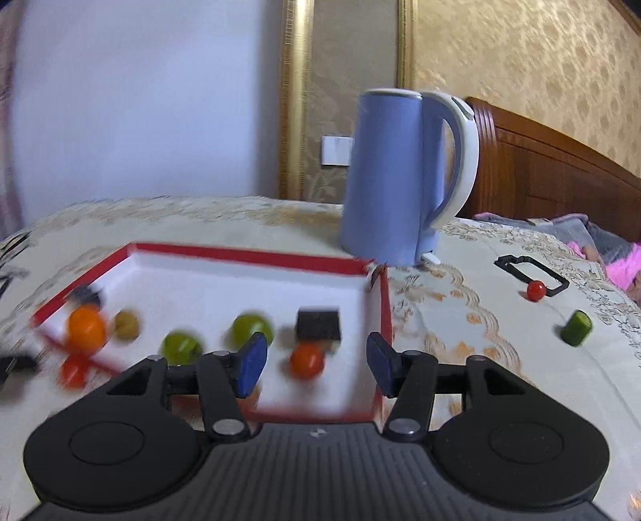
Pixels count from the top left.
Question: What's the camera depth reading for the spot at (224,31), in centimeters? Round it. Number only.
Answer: 73

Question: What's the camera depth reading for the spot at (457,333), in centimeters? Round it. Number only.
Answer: 26

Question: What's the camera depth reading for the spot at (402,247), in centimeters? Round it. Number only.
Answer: 38

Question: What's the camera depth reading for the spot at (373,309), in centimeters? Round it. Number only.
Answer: 28

